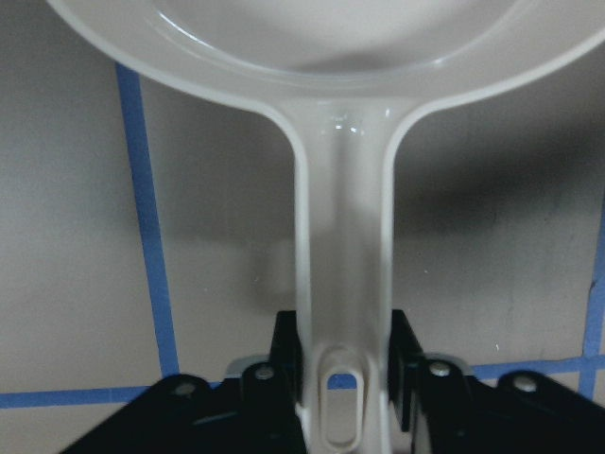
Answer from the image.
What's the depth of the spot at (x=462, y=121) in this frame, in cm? Maybe 21.5 centimeters.
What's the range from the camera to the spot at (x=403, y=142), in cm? About 21.6 centimeters.
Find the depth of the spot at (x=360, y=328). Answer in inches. Approximately 5.9 inches.
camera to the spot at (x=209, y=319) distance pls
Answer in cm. The camera is 23.6 centimeters from the spot at (x=209, y=319).
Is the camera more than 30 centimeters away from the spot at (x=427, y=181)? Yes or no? no
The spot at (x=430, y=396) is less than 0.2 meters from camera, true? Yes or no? yes
